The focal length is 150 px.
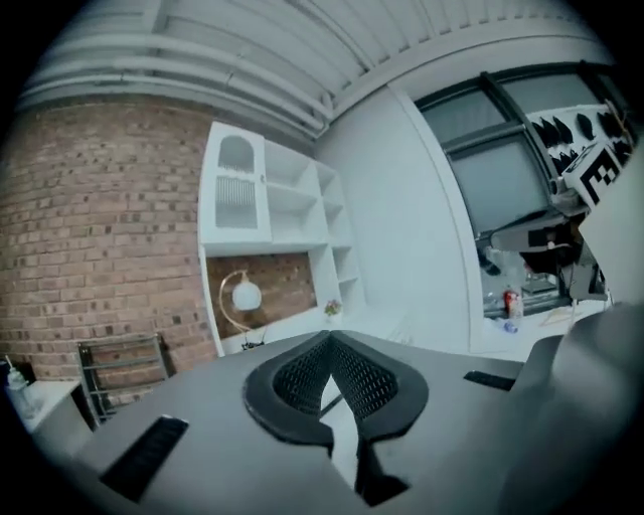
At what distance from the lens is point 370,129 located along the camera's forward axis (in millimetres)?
1082

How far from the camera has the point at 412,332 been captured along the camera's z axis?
990 millimetres

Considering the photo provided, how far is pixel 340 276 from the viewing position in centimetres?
124.4

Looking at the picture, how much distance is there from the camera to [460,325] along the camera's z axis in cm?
76.6

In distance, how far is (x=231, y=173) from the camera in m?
0.563

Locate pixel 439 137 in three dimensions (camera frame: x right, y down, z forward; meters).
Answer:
(1.081, -1.136, 0.998)

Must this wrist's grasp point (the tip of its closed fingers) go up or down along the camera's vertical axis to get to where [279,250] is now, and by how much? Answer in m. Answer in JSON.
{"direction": "up", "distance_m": 0.095}

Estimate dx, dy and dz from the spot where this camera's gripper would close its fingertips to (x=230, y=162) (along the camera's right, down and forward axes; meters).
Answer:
(-0.441, -0.496, 0.463)

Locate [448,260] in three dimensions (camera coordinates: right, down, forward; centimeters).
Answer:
(80.5, 1.6, 82.9)

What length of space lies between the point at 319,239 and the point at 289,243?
20.4 cm

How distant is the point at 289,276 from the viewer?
104.7cm

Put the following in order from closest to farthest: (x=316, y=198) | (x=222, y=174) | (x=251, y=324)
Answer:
(x=222, y=174)
(x=251, y=324)
(x=316, y=198)

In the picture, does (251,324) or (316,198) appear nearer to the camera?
(251,324)

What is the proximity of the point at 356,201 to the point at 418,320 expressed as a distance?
106.7 centimetres

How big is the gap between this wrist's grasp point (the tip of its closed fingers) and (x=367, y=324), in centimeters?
80.2

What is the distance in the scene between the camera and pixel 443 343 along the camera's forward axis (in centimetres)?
83.1

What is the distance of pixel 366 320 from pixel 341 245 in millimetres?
518

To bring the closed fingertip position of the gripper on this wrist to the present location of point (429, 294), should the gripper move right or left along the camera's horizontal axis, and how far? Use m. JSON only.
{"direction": "right", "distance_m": 0.717}

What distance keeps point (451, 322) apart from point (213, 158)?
1628 millimetres

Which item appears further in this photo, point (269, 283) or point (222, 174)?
point (269, 283)

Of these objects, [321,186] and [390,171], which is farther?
[321,186]

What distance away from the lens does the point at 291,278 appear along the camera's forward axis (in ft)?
3.473

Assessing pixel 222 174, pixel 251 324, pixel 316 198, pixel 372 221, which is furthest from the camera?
pixel 372 221

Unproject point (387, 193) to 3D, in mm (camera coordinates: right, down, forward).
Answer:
(488, -493, 1068)

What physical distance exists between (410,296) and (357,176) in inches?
42.08

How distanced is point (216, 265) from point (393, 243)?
1162 mm

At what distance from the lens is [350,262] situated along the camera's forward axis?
117.3 cm
